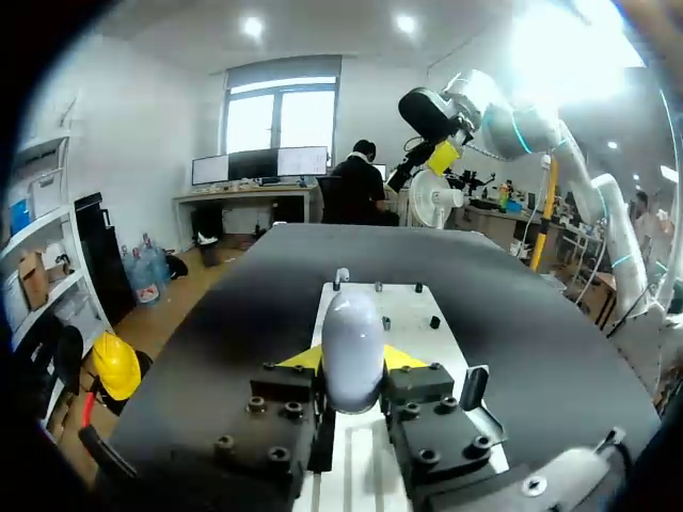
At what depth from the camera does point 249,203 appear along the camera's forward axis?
2650 millimetres

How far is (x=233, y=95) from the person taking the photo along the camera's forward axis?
2.218 m

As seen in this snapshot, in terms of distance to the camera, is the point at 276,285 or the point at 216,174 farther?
the point at 216,174

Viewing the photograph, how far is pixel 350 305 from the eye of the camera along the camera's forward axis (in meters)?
0.087

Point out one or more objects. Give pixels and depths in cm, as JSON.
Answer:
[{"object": "small white rounded earbud case", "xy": [352, 326], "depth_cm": 8.2}]

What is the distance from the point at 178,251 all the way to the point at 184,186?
819mm

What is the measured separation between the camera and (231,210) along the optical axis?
2679mm

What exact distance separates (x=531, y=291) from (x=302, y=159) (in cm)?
243.3

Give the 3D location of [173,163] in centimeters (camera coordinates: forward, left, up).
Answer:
(184.0, 210.6, 114.9)

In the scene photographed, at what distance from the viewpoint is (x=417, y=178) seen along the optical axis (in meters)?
1.138

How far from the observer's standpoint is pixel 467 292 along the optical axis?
0.327m

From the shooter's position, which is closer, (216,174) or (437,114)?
(437,114)

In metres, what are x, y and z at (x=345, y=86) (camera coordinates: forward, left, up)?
(2.227, 0.083, 2.212)

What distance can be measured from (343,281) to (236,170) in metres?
2.560

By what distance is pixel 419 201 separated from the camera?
3.766 ft

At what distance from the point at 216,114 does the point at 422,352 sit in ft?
11.644

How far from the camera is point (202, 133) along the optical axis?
7.195 ft

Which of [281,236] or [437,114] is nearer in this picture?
[437,114]
